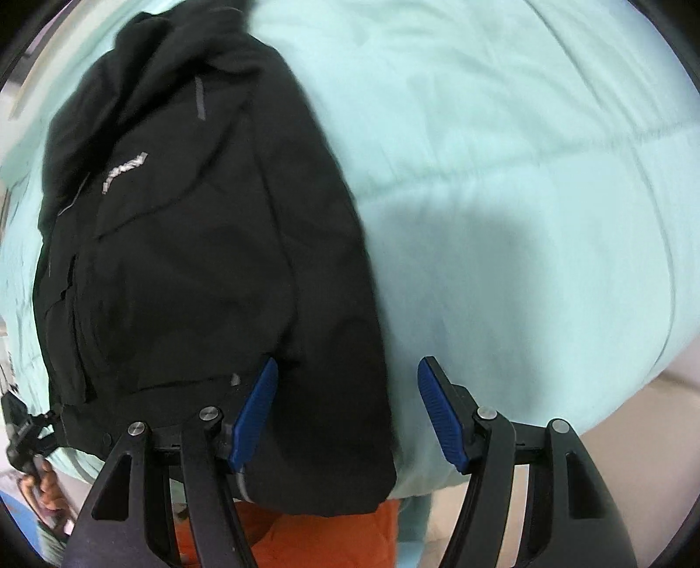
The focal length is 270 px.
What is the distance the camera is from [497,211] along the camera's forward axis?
0.146m

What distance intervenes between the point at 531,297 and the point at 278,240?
16.1 cm

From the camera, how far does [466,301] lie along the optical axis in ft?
0.496

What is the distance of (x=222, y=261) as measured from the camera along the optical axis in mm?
149

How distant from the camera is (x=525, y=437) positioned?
65 mm

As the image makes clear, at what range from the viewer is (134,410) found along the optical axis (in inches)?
5.34

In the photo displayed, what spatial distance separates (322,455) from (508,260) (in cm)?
16.2

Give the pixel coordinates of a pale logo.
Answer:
(122, 169)

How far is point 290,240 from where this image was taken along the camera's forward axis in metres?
0.153

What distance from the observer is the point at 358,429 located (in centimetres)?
13.8

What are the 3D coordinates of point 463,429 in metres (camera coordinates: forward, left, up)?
(0.069, -0.035, -0.042)

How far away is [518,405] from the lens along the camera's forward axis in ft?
0.470

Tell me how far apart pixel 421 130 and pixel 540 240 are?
0.110m

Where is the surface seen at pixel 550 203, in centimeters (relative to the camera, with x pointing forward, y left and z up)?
(14.0, -13.8, 6.0)

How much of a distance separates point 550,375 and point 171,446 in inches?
8.25
